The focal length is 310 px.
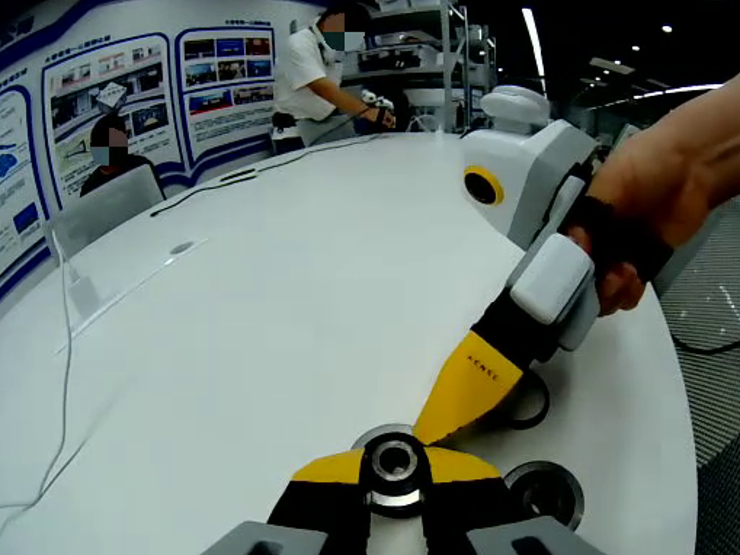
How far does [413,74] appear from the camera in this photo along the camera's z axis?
2029 millimetres

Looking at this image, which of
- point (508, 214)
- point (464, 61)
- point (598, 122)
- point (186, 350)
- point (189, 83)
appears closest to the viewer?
point (508, 214)

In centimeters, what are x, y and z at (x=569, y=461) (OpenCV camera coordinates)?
(9.9, 9.0, 10.9)

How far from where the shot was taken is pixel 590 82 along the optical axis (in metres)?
3.817

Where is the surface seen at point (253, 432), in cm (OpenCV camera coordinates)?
(-6.6, 8.4, 14.7)

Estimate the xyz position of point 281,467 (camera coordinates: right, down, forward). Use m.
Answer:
(-0.046, 0.093, 0.128)

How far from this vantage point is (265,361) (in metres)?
0.195

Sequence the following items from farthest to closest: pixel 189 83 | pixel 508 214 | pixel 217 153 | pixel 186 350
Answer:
pixel 217 153 > pixel 189 83 > pixel 186 350 > pixel 508 214

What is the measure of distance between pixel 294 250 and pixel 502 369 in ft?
0.917

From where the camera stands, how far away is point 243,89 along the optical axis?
198.0 centimetres

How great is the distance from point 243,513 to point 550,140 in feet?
0.765

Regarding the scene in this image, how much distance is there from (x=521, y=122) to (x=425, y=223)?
23.9 cm

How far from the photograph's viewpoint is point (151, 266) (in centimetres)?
36.5

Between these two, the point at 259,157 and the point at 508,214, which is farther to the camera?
the point at 259,157

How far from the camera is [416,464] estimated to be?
10.6cm

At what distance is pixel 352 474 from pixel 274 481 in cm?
6.6

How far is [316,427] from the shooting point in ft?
0.485

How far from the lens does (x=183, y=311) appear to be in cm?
25.8

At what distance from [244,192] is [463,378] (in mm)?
685

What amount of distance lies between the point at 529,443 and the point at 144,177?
3.727ft

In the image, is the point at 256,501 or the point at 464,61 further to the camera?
the point at 464,61

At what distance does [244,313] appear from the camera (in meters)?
0.246
